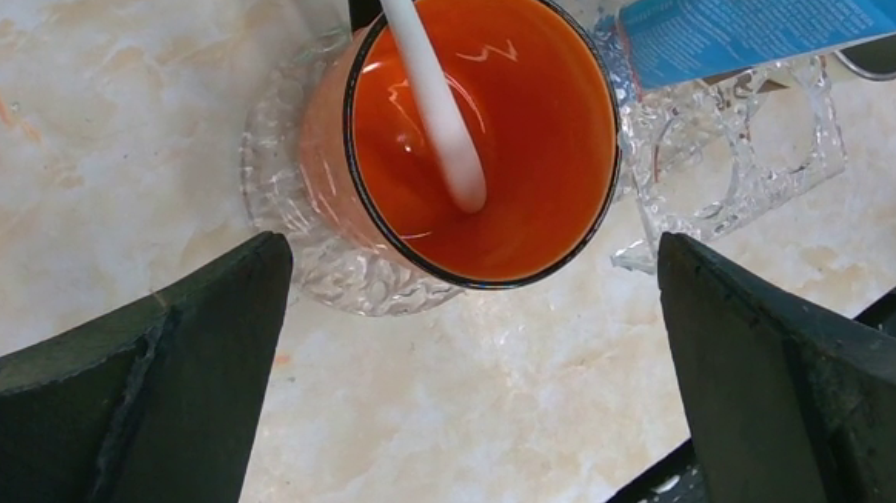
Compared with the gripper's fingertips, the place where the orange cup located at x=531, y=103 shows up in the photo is higher.
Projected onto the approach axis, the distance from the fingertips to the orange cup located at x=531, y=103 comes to 8.2 centimetres.
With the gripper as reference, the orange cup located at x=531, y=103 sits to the right.
